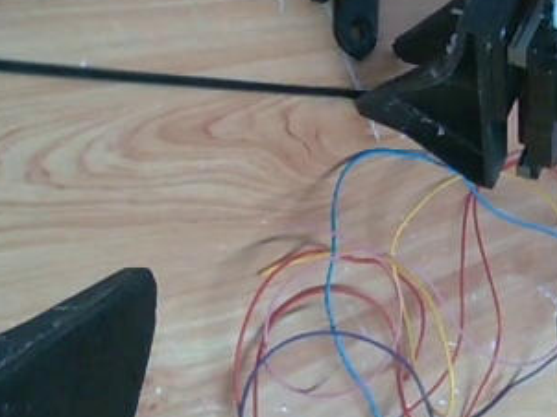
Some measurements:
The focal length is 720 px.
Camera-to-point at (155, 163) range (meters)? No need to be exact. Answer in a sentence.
The distance between the lens and the point at (155, 163) is 0.31 meters.
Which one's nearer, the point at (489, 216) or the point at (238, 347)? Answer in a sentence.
Out of the point at (489, 216) and the point at (238, 347), closest to the camera is the point at (238, 347).
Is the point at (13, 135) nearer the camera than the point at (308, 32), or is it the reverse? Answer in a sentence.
Measured from the camera, the closer of the point at (13, 135) and the point at (308, 32) is the point at (13, 135).
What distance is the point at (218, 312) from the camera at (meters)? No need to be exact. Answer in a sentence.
Along the camera's viewing axis, the point at (218, 312) is 0.32 meters out.
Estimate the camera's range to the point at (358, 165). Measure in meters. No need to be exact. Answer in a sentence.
The z-distance from the camera to the point at (358, 165) is 0.36 meters.
